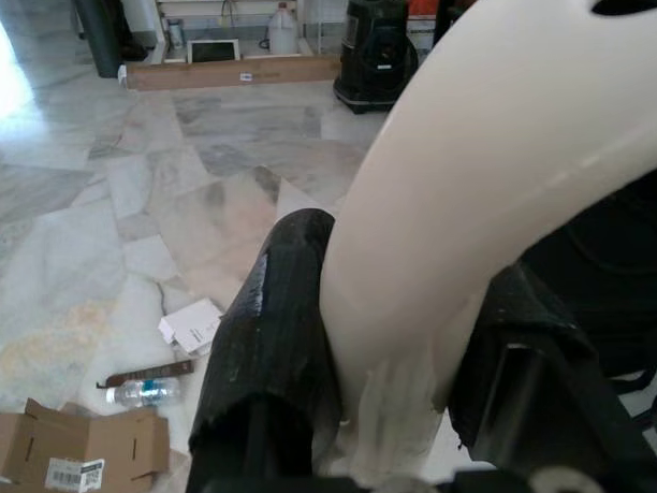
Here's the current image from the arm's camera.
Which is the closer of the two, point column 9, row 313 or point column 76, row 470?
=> Point column 76, row 470 is in front.
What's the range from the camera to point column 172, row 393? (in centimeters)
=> About 87.0 centimetres.
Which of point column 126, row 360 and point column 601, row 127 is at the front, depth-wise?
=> It looks like point column 601, row 127 is nearer.
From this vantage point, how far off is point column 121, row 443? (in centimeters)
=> 79.2 centimetres from the camera.
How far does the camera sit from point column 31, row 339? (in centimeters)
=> Roughly 95.8 centimetres from the viewpoint.
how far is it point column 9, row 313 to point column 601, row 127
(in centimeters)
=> ~124.4 centimetres
